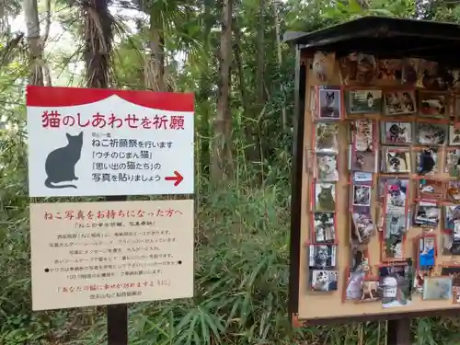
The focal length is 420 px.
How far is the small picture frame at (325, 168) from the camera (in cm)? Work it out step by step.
Edge pixels: (326, 154), (326, 181)
Actual size ≈ 14.3 cm
Apparent size = 181 - 154 = 27 px
Depth = focal length * actual size / apparent size = 420 * 14.3 / 27 = 222.4 cm
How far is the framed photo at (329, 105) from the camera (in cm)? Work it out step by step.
Edge pixels: (330, 87), (330, 119)
Actual size ≈ 16.3 cm
Apparent size = 119 - 87 = 32 px
Depth = focal length * actual size / apparent size = 420 * 16.3 / 32 = 213.9 cm
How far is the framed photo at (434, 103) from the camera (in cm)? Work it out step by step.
Edge pixels: (417, 104), (447, 104)
Actual size ≈ 16.1 cm
Apparent size = 447 - 417 = 30 px
Depth = focal length * actual size / apparent size = 420 * 16.1 / 30 = 225.4 cm
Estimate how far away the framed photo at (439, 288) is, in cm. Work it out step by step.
Edge pixels: (423, 288), (452, 288)
Actual size ≈ 16.4 cm
Apparent size = 452 - 423 = 29 px
Depth = focal length * actual size / apparent size = 420 * 16.4 / 29 = 237.5 cm
